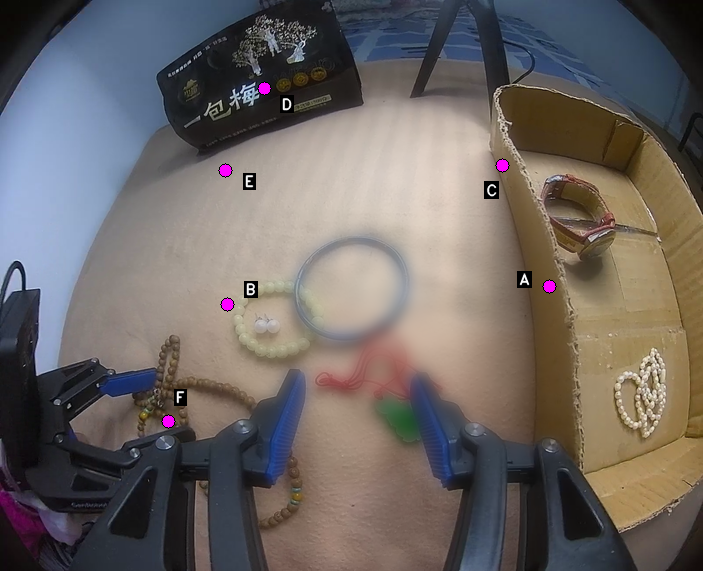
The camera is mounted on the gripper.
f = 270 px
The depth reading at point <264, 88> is 21.5 cm.
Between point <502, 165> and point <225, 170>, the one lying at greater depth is point <225, 170>.
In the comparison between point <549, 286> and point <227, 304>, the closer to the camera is point <549, 286>.
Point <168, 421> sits 16.2 cm from the camera.
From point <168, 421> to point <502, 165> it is 30.9 cm.
